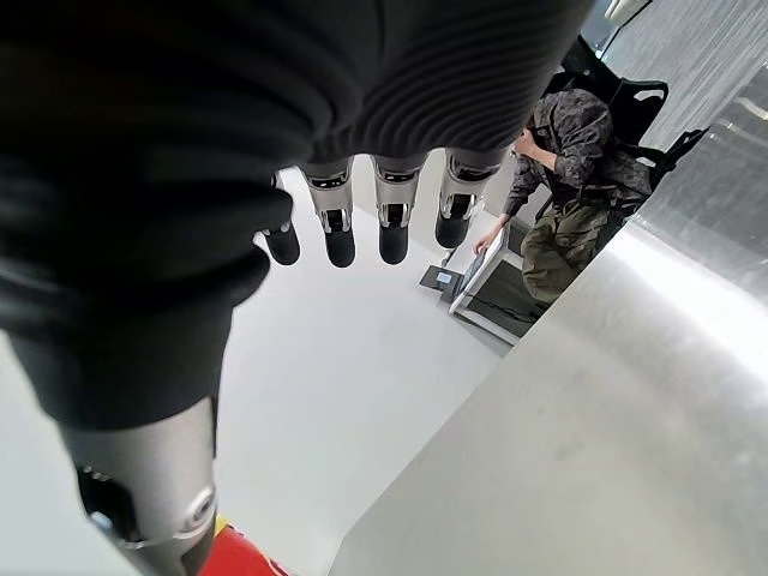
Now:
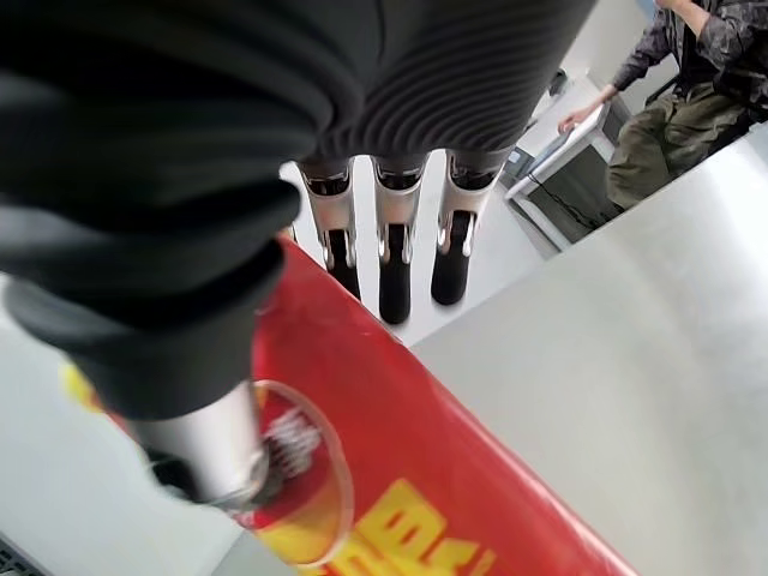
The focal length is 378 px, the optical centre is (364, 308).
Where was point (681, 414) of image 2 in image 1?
[545, 529]
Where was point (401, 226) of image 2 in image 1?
moved
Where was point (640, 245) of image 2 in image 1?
[520, 374]
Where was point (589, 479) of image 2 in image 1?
out of view
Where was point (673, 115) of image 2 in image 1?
[558, 227]
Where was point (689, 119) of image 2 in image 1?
[571, 227]
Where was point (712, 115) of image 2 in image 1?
[587, 220]
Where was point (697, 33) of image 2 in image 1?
[552, 168]
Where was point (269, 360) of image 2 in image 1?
out of view
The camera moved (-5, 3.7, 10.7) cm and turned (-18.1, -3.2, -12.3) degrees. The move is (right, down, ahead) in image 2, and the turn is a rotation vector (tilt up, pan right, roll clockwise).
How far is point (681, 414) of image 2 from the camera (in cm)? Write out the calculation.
In image 1: (545, 529)
Lens distortion: small
With the camera's turn undone = (545, 529) rotated by (18.1, 3.2, 12.3) degrees = (511, 424)
Shift in x = 511 - 681 = -170 px
Pixels from centre = 511 - 364 = 147 px
Depth = (focal length · move right - pixels from centre · move ahead) / shift = (378 · (-5) - 147 · 10.7) / (-170) = (-1890 - 1572.9) / (-170) = -3462.9 / (-170) = 20.4 cm
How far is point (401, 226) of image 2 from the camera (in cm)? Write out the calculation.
In image 1: it moved, so can't triangulate
Depth ≈ 15.6 cm
